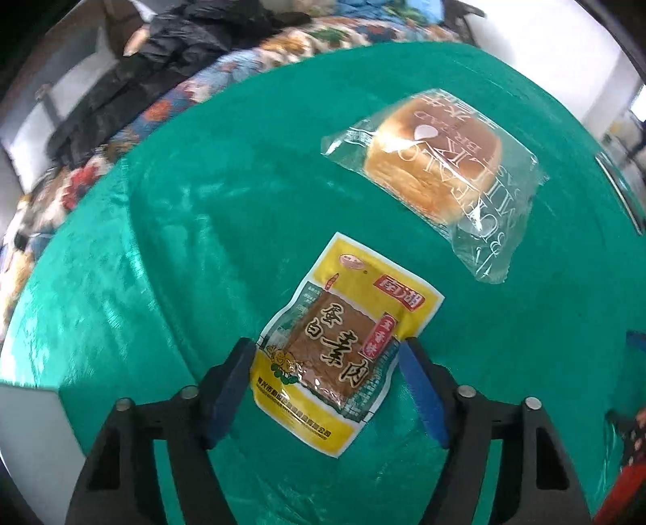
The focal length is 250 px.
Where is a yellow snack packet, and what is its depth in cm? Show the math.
Pixel: (326, 356)
Edge pixels: (280, 310), (391, 377)
Span in the image = √((391 - 280)² + (377 - 310)²) = 130 px
Real span ≈ 5.5 cm
Distance = focal length · real span / span in the image = 250 · 5.5 / 130 = 10.6 cm
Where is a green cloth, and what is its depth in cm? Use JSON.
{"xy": [200, 234], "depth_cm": 12.1}
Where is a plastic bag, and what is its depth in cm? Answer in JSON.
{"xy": [431, 150], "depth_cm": 10.7}
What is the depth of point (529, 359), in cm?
9.3
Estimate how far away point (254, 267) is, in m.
0.114
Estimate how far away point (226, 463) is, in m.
0.085
